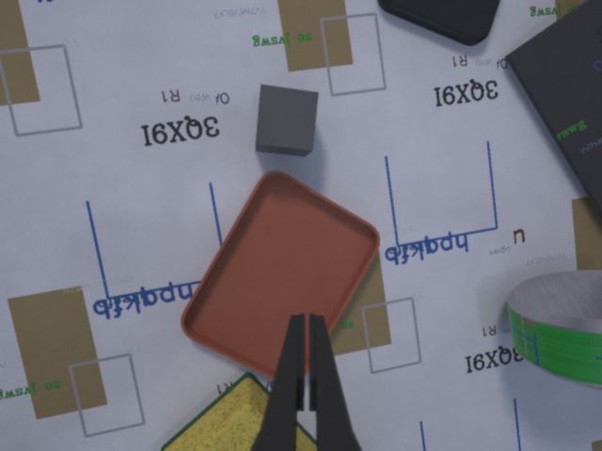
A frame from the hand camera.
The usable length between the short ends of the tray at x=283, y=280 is 102 millimetres.
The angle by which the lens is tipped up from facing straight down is 9°.
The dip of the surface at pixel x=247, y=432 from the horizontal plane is 0°.
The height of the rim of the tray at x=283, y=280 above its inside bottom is 9 millimetres.
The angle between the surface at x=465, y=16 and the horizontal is 0°.
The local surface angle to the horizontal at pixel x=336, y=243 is 0°.
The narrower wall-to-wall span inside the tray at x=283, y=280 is 76 millimetres.
